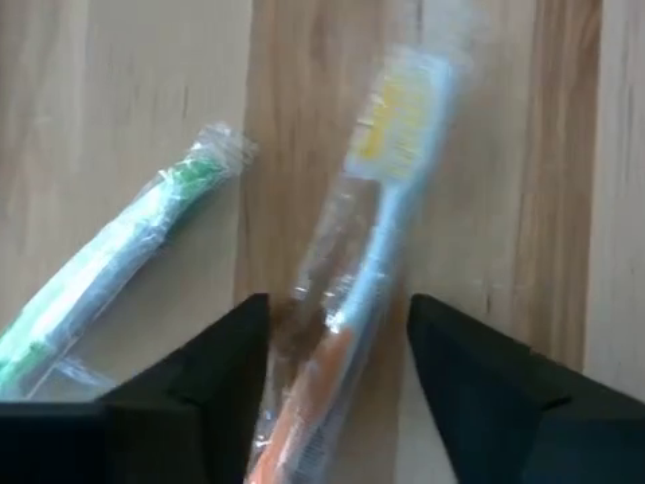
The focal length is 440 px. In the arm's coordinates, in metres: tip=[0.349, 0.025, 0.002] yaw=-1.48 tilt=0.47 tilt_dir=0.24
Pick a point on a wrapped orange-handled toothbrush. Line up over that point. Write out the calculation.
Wrapped orange-handled toothbrush: pixel (364, 258)
Spot straight below the gripper: (341, 322)
Offset right in the image ≈ 0.005 m
Offset up in the image ≈ 0.015 m
Image right, in the arm's axes = (cos(yaw), sin(yaw)) = (cos(-1.48), sin(-1.48)) = (0.091, -0.996)
Image up, in the arm's axes = (-sin(yaw), cos(yaw)) = (0.996, 0.091)
Move = offset right × image right + offset up × image up = 0.005 × (0.091, -0.996) + 0.015 × (0.996, 0.091) = (0.015, -0.004) m
New position = tip + move = (0.349, 0.025) + (0.015, -0.004) = (0.364, 0.021) m
Length of the move = √(0.015² + (-0.004)²) = 0.016 m
Lined up already (within 0.02 m)? 0.016 < 0.02, so yes
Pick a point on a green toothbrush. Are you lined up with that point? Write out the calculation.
Green toothbrush: pixel (98, 274)
Spot straight below the gripper: (341, 322)
Offset right in the image ≈ -0.055 m
Offset up in the image ≈ 0.011 m
Image right, in the arm's axes = (cos(yaw), sin(yaw)) = (cos(-1.48), sin(-1.48)) = (0.091, -0.996)
Image up, in the arm's axes = (-sin(yaw), cos(yaw)) = (0.996, 0.091)
Move = offset right × image right + offset up × image up = -0.055 × (0.091, -0.996) + 0.011 × (0.996, 0.091) = (0.006, 0.056) m
New position = tip + move = (0.349, 0.025) + (0.006, 0.056) = (0.355, 0.081) m
Length of the move = √(0.006² + 0.056²) = 0.056 m
Lined up (within 0.02 m)? 0.056 ≥ 0.02, so no
